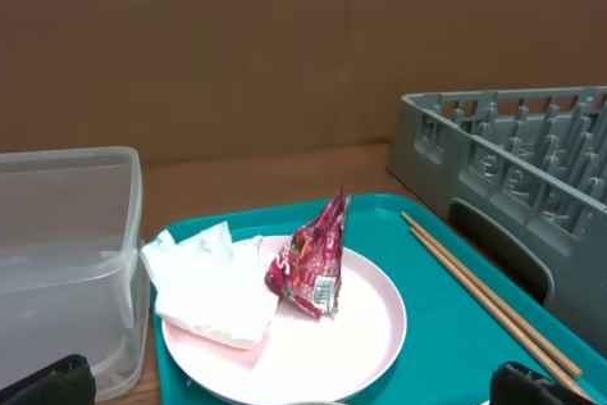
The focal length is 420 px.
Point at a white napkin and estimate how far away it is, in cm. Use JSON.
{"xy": [218, 301], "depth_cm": 30.5}
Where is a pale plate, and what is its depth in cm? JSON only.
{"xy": [316, 359], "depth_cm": 30.2}
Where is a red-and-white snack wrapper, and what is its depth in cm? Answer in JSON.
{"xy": [302, 277], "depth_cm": 34.1}
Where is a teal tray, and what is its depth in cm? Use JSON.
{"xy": [430, 388], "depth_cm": 28.8}
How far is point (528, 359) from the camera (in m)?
0.31
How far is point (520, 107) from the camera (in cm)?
60.9
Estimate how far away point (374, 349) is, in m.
0.31
